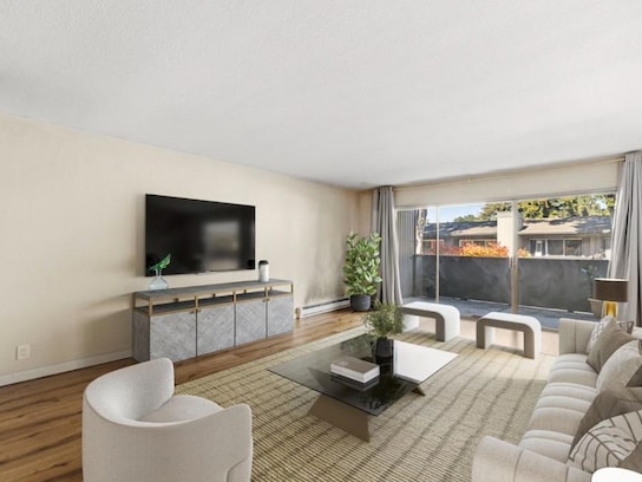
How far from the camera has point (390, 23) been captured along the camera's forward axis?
1.76 metres

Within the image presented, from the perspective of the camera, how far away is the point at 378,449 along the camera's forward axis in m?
2.09

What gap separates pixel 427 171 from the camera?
5.26 m

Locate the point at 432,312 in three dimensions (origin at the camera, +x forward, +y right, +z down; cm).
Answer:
(445, 149, 96)

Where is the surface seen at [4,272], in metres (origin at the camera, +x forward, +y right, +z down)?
(2.88, -2.92, 0.29)

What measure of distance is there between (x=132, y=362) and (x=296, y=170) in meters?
3.40

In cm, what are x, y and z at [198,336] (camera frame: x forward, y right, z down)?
(371, -142, 110)

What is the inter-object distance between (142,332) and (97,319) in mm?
497

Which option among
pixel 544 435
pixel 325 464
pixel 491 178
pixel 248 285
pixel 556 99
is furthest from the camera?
pixel 491 178

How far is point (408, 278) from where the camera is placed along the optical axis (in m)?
6.61

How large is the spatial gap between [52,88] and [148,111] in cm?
67

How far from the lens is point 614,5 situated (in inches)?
64.7

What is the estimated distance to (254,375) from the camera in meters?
3.20

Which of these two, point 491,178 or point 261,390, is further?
point 491,178

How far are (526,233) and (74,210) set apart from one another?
608 centimetres

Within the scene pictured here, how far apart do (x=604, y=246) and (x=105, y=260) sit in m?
6.38

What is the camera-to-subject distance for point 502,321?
13.0 feet

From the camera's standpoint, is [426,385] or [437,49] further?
[426,385]

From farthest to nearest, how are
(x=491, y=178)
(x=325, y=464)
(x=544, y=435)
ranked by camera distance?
(x=491, y=178), (x=325, y=464), (x=544, y=435)

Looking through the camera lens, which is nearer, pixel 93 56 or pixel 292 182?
pixel 93 56

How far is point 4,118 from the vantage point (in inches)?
114

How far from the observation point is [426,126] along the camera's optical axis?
3.29m

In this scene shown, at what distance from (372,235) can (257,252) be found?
97.3 inches
